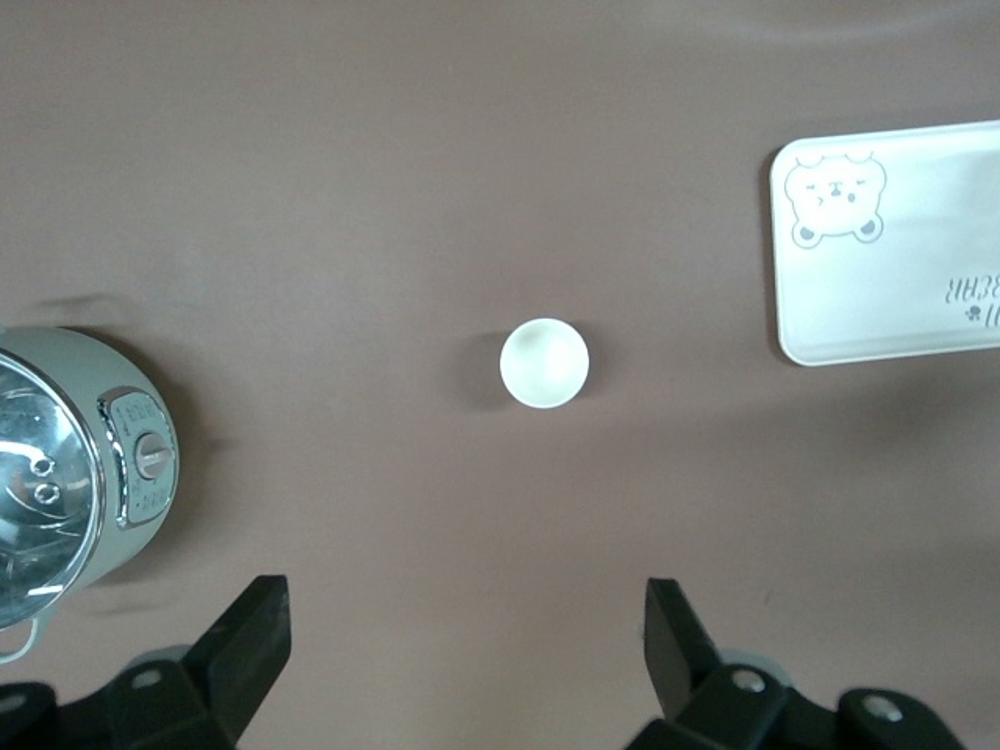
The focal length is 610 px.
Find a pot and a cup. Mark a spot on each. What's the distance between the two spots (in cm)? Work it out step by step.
Pot: at (63, 469), depth ≈ 51.4 cm
Cup: at (546, 361), depth ≈ 55.8 cm
Difference in the image plane ≈ 42.7 cm
Depth difference = 55.8 − 51.4 = 4.4 cm
Total distance = √(difference in the image plane² + depth difference²) = √(42.7² + 4.4²) = 42.9 cm
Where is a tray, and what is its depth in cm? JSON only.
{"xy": [889, 266], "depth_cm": 60.7}
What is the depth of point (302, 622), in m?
0.629
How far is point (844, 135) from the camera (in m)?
0.594
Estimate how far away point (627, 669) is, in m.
0.644
